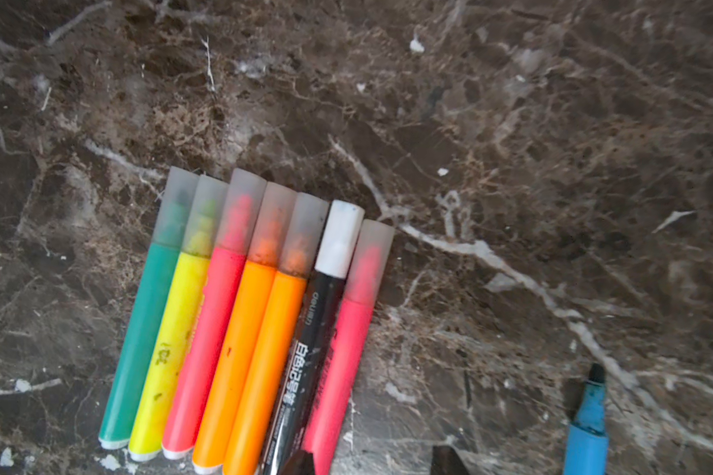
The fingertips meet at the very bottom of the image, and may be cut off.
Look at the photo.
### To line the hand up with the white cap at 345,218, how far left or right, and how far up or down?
left by 1.3 cm, then up by 4.0 cm

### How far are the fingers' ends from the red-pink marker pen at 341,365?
6.4 cm

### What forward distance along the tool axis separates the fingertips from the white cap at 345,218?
8.4 cm

